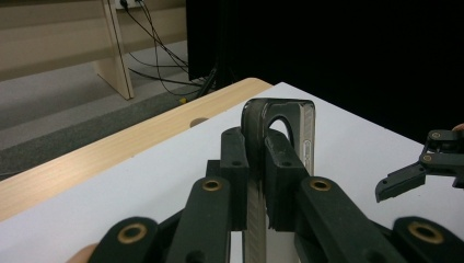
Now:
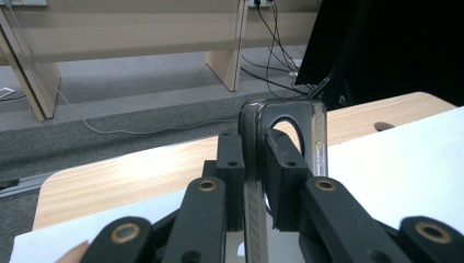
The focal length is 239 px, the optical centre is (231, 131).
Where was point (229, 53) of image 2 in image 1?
[113, 60]
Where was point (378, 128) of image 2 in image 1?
[191, 125]
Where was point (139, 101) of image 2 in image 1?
[14, 133]
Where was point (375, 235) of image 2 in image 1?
on the gripper
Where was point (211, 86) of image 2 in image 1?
[105, 97]
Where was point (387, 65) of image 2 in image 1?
[257, 49]
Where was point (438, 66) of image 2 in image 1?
[290, 44]
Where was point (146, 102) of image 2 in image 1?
[24, 133]
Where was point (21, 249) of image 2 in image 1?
out of view
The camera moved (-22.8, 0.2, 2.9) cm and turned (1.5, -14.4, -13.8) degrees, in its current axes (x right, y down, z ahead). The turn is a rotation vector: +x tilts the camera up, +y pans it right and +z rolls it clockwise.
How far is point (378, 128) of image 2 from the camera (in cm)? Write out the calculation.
Same point in image 1: (191, 125)
Lens distortion: small
Without the rotation = (191, 125) rotated by (-1.5, 14.4, 13.8) degrees = (253, 129)
Disparity in x = 253 - 378 = -125 px
Pixels from centre = 253 - 231 = 22 px
Depth = (focal length * move right - pixels from centre * move ahead) / disparity = (239 * (-22.8) - 22 * 2.9) / (-125) = (-5449.2 - 63.8) / (-125) = -5513 / (-125) = 44.1 cm
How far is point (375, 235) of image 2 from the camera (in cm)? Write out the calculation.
Same point in image 1: it moves with the camera, so can't triangulate
Estimated depth: about 5.0 cm
